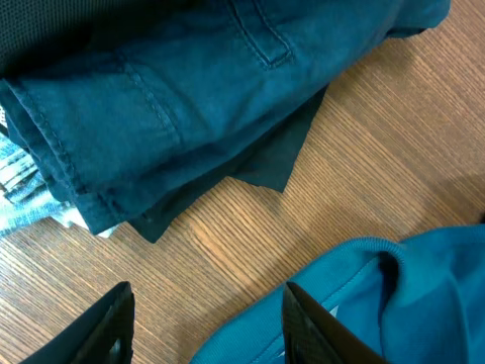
Query: gripper has to go right for the blue fabric at (430, 293)? Return a boolean.
Result: true
Query: Compute the distance along the gripper's forward axis from the finger tips to the blue fabric at (430, 293). Give it in cm.
Result: 7.9 cm
